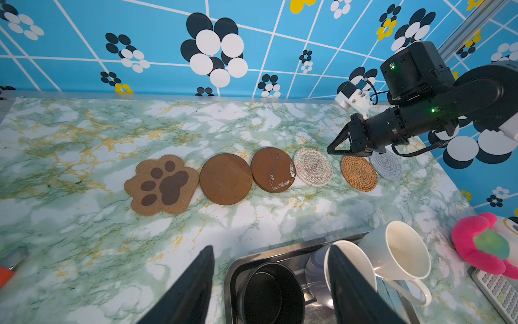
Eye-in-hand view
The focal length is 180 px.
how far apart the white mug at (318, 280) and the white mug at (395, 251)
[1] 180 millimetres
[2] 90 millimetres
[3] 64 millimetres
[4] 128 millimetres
1
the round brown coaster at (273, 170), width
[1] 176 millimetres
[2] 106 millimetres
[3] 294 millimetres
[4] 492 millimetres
2
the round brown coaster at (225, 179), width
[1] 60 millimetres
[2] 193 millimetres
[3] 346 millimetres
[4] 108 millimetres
4
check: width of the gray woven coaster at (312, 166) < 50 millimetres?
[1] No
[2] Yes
1
